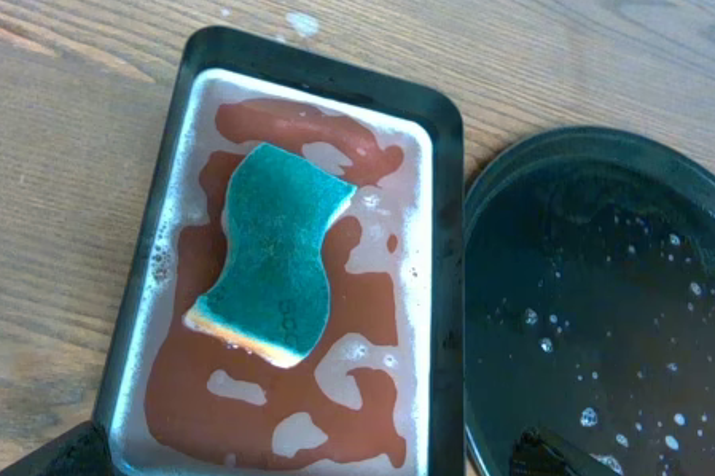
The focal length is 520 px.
Distance from the claw tips to the small rectangular metal tray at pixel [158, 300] is estimated at 20.8 centimetres.
From the fingertips, the distance to the green sponge comes to 19.8 centimetres.
